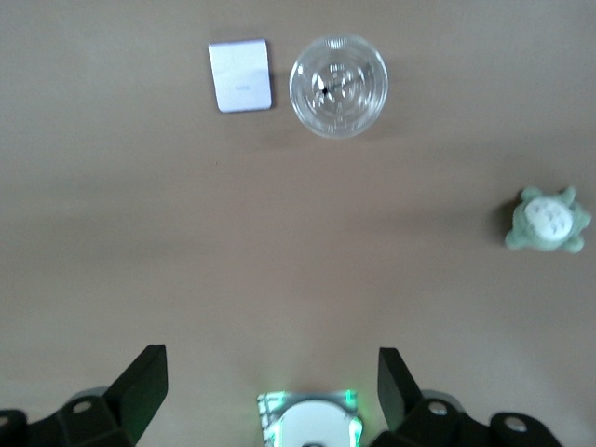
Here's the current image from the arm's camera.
> how far away is point (324, 224) from the camera in this shot
Answer in cm. A rough figure will do.
58cm.
> Please compute the straight-line distance between point (478, 338) and point (458, 187). Answer in cm. A rough figure will do.
30cm.
> How far away from the viewer does point (180, 101) sit in cm? A rough figure will do.
51cm.
> What's the depth of point (478, 338) in this frame in cm? A rough figure will do.
65cm.
> what is distance of point (341, 336) to the camera
Answer in cm. A rough figure will do.
66cm.
> Depth reading at point (382, 233) in cm? A rough figure will do.
58cm.
> Estimate how far from the lens point (458, 187) is. Answer in cm. A rough figure will do.
55cm.
